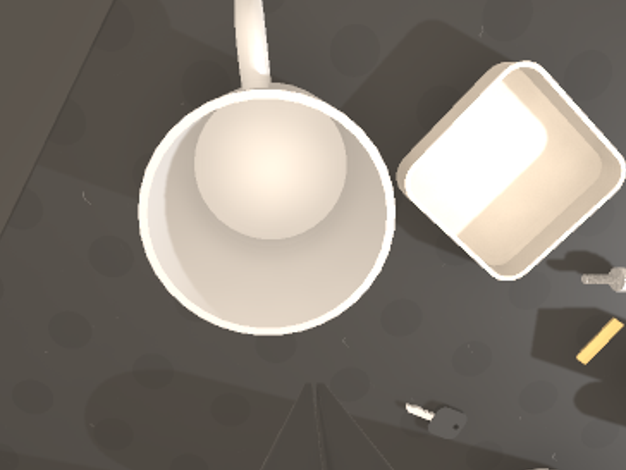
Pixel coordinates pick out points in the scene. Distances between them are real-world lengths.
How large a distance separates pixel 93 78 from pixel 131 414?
8.27 inches

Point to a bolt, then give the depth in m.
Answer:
(613, 279), 0.293 m

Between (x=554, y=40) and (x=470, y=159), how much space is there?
7.3cm

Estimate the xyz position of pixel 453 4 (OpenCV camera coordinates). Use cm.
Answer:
(7.1, -11.8, 24.6)

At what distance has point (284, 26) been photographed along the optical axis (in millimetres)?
243

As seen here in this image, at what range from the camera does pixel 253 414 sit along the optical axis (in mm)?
318

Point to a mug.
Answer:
(265, 202)

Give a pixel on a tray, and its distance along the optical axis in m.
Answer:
(511, 169), 0.273 m

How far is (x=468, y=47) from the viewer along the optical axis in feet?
0.83

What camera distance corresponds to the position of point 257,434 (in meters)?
0.32

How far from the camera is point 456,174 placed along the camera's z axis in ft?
0.89

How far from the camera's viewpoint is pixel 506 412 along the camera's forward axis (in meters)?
0.33

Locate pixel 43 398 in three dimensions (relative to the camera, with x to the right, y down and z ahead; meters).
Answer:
(-0.173, 0.105, 0.303)

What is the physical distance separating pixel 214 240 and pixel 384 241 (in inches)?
3.94

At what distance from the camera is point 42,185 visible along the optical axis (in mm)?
259

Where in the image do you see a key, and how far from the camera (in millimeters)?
(441, 419), 325 millimeters

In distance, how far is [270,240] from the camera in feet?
0.90

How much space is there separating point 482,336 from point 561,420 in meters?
0.09
